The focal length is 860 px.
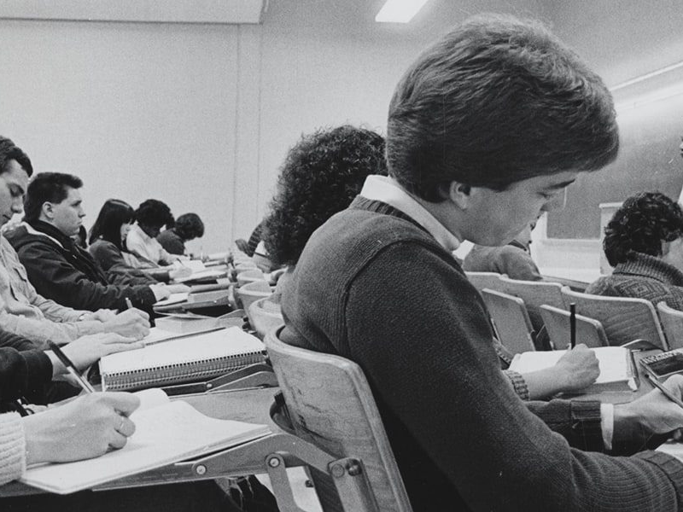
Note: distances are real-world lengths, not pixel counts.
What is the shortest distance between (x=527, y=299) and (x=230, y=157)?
6796 mm

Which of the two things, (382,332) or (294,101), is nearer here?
(382,332)

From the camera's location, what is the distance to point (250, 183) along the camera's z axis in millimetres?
9851

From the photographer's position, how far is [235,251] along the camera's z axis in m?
8.86

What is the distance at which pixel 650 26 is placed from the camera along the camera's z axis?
308 inches

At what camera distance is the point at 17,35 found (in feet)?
30.1

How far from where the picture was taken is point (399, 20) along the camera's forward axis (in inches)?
376

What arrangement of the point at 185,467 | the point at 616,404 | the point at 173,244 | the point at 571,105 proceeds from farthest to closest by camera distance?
the point at 173,244 → the point at 616,404 → the point at 571,105 → the point at 185,467

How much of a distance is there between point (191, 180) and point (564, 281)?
18.4ft

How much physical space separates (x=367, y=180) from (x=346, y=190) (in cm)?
63

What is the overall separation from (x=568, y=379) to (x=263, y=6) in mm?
8080

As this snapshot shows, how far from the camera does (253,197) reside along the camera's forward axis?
986 cm

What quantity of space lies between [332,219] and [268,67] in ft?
29.2

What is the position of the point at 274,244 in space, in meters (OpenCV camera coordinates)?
(-0.15, -0.03, 1.96)

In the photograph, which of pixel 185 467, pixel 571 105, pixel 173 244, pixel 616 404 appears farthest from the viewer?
pixel 173 244

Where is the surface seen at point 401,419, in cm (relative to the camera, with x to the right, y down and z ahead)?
(7, 19, 100)

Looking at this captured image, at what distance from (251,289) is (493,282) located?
108cm

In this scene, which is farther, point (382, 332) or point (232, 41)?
point (232, 41)

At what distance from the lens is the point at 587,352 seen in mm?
1546

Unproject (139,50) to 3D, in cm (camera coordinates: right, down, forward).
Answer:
(-225, -229, 944)

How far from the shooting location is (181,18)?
9295 millimetres

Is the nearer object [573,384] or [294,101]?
[573,384]

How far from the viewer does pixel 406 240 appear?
100 centimetres
